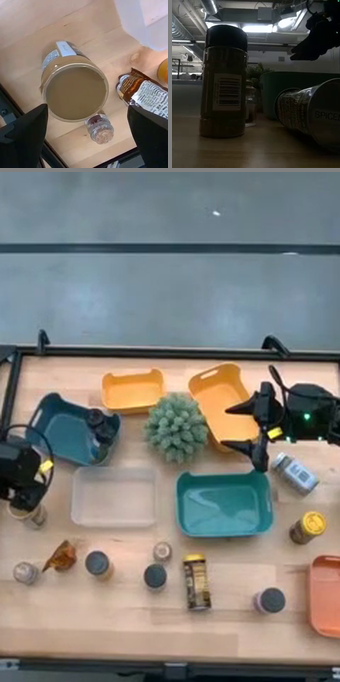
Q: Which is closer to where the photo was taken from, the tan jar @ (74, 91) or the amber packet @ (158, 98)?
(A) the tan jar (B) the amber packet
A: (A) the tan jar
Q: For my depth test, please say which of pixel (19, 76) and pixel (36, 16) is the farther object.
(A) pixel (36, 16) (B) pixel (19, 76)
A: (B) pixel (19, 76)
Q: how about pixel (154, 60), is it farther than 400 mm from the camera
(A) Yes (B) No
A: (B) No
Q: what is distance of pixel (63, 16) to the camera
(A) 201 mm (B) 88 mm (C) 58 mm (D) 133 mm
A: (A) 201 mm
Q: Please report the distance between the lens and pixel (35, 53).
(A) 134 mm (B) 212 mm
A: (B) 212 mm
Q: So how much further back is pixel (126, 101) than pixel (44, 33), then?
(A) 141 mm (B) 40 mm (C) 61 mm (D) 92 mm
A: (B) 40 mm
